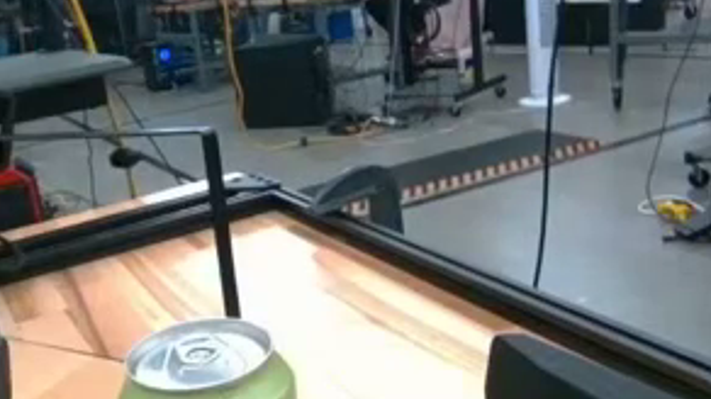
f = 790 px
What's the distance from my viewpoint to the point at (40, 300), in metres? Answer in a sentence.
The point at (40, 300) sits about 0.6 m away.
What's the distance from my viewpoint to the point at (609, 266), in metres? Answer in a sentence.
The point at (609, 266) sits about 2.6 m away.
What's the distance from my viewpoint to the point at (661, 113), in metres? Answer in a sentence.
The point at (661, 113) sits about 4.2 m away.
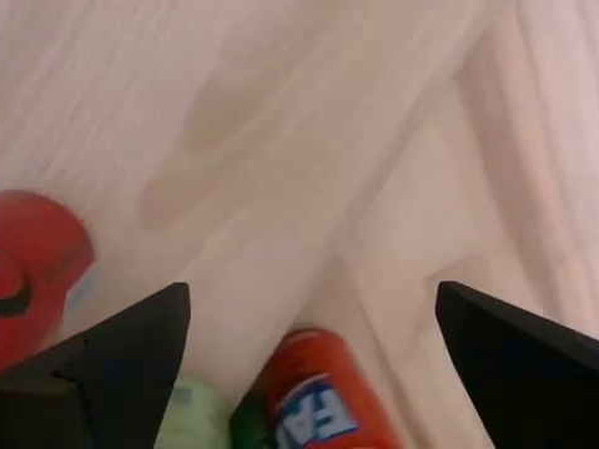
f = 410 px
What's the distance from my viewpoint to the point at (321, 139), in metres? Answer in a sentence.
The point at (321, 139) sits about 0.2 m away.
What's the distance from my viewpoint to the point at (399, 405), in metres? Answer in a sentence.
The point at (399, 405) sits about 0.3 m away.
What's the distance from my viewpoint to the point at (523, 147), in metres? Answer in a sentence.
The point at (523, 147) sits about 0.3 m away.
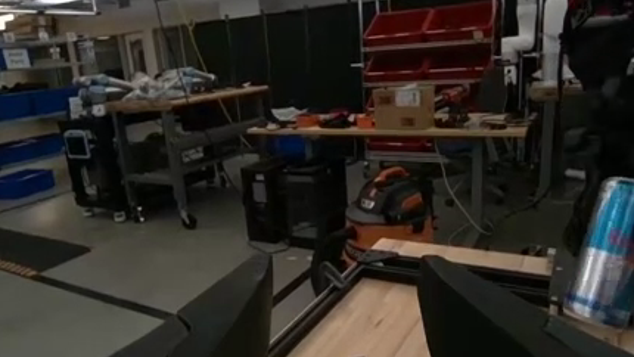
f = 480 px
What's the distance from my viewpoint to the point at (397, 210), in metres? Answer in a sentence.
The point at (397, 210) sits about 2.3 m away.
What's the distance from my viewpoint to the point at (286, 176), in metres? Answer in a sentence.
The point at (286, 176) sits about 3.0 m away.
What's the distance from my viewpoint to the point at (14, 124), in metres? Answer in a sentence.
The point at (14, 124) sits about 4.8 m away.
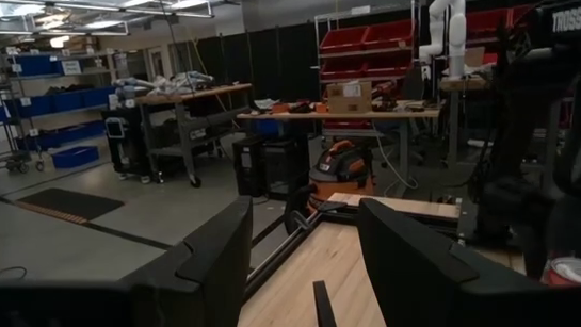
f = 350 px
What's the distance from my viewpoint to the point at (447, 212), in metres? Answer in a sentence.
The point at (447, 212) sits about 0.8 m away.
What's the distance from my viewpoint to the point at (154, 223), in metres? Answer in a sentence.
The point at (154, 223) sits about 2.8 m away.
What's the distance from my viewpoint to the point at (157, 215), in metres? Answer in a sentence.
The point at (157, 215) sits about 2.9 m away.
